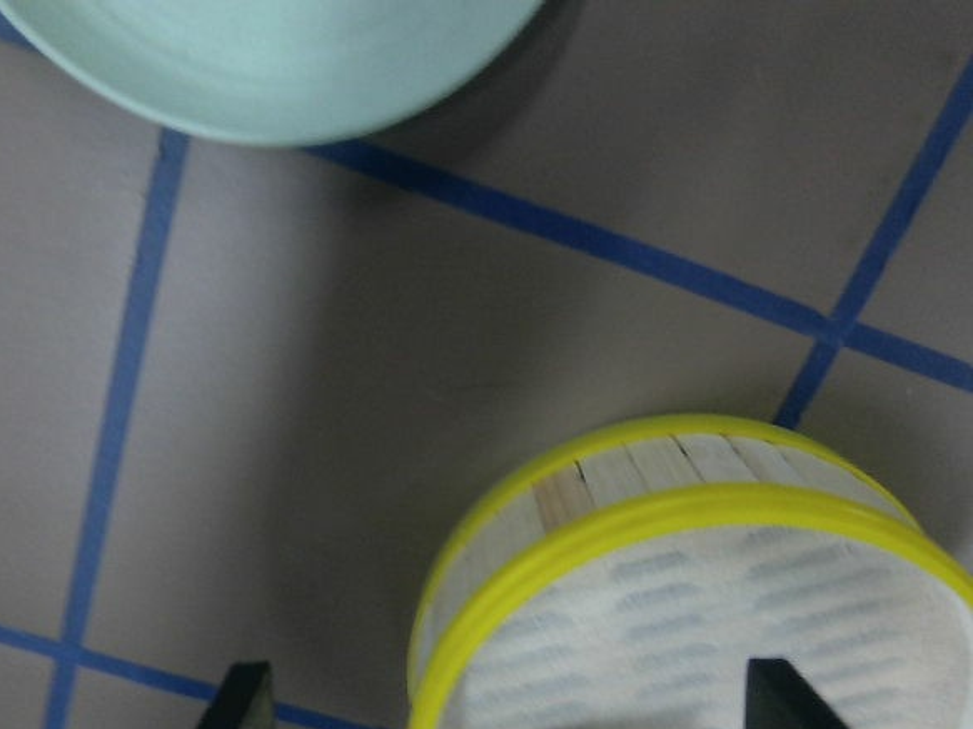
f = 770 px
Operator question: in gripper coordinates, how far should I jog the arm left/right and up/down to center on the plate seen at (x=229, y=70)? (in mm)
Left 80 millimetres and up 153 millimetres
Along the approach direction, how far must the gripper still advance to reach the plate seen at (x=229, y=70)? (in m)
Approximately 0.099 metres
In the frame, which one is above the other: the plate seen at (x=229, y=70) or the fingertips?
The plate seen at (x=229, y=70)
